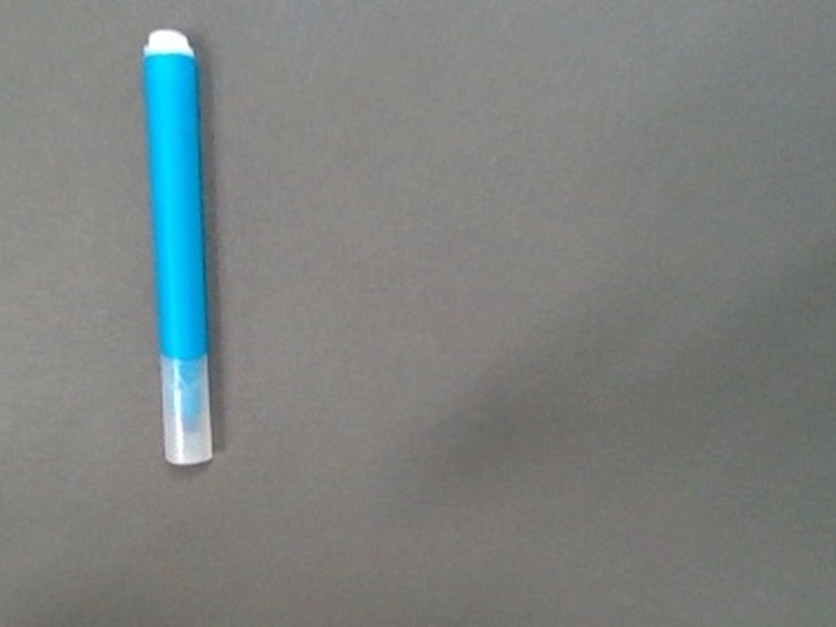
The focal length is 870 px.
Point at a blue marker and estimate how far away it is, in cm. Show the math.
Pixel: (172, 90)
Edges: (169, 29), (188, 462)
Size in the image = √((188 − 169)² + (462 − 29)²) = 433 px
True size ≈ 13.4 cm
Distance = focal length × true size ÷ size in the image = 870 × 13.4 ÷ 433 = 26.9 cm
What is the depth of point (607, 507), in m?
0.296
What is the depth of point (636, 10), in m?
0.264
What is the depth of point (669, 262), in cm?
27.9
